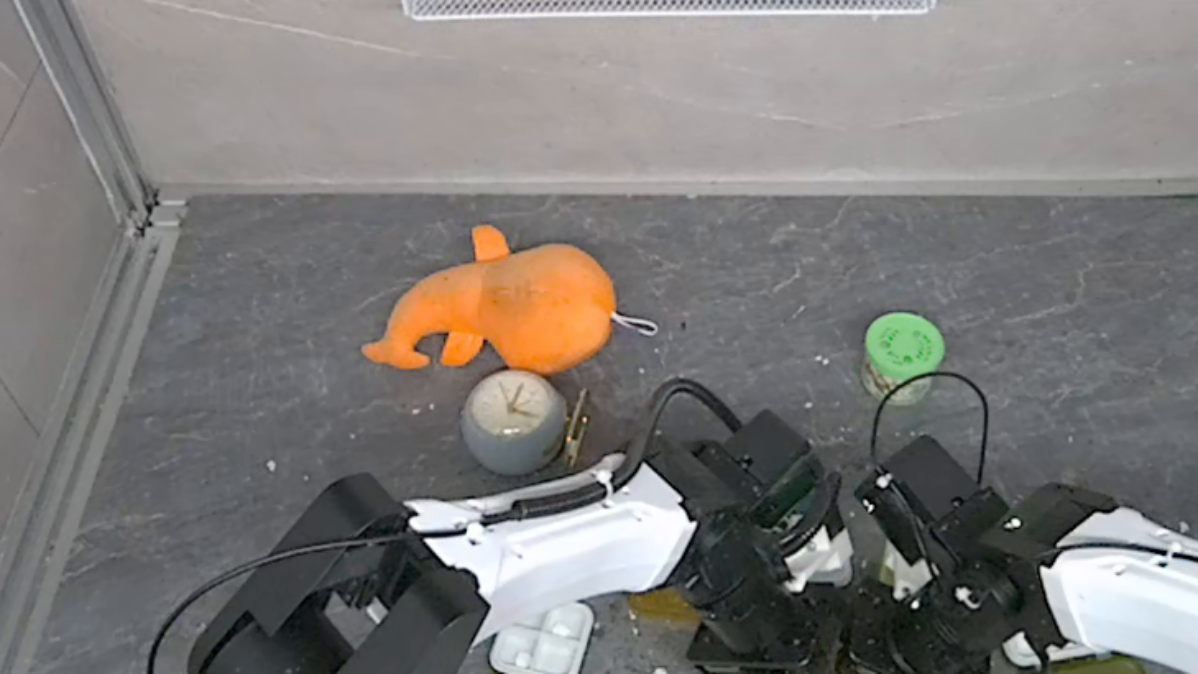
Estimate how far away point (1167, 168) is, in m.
1.263
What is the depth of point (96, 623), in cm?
94.7
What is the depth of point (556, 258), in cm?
106.9
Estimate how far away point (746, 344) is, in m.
1.108
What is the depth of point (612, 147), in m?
1.220
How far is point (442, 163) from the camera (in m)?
1.254
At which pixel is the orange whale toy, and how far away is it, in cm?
(551, 306), 103.0 cm
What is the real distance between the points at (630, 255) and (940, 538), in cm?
54.3
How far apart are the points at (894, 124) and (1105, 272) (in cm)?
25.1
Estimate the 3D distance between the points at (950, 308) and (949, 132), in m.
0.192
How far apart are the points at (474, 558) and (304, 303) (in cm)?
67.1
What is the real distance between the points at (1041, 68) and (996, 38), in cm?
6.3
